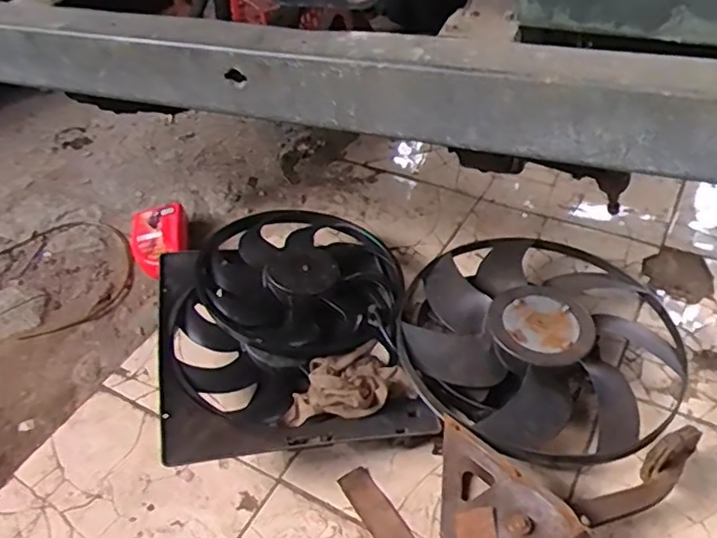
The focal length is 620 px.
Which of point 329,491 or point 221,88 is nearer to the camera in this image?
point 221,88

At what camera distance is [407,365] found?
0.994 metres

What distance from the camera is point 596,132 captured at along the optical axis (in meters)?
0.653

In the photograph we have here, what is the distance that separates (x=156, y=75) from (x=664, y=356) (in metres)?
0.917

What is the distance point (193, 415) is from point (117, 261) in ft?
1.584

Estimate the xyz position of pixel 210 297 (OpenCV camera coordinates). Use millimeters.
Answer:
(-250, 48, 1050)

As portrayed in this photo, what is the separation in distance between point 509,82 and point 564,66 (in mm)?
62

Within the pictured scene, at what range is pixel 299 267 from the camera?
108.7cm

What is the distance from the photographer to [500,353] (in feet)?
3.258

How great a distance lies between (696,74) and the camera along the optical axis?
62.1 centimetres

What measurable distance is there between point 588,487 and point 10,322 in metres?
1.001

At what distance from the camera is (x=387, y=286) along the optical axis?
1.152 metres

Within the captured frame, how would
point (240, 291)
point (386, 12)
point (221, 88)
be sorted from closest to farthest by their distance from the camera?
1. point (221, 88)
2. point (240, 291)
3. point (386, 12)

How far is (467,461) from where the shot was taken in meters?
0.916

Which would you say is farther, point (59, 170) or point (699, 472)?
point (59, 170)

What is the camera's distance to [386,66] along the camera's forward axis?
691 millimetres

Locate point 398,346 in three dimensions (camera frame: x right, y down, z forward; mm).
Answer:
(66, 127, 1018)

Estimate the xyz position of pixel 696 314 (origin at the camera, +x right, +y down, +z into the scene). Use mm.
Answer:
(619, 83, 1132)

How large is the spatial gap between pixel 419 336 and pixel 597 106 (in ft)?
1.605

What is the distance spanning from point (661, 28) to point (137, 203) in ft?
3.565

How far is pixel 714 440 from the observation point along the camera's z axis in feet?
3.114

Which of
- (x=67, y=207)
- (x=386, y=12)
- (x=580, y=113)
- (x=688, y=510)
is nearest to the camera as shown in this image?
(x=580, y=113)

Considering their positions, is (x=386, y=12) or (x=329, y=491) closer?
(x=329, y=491)
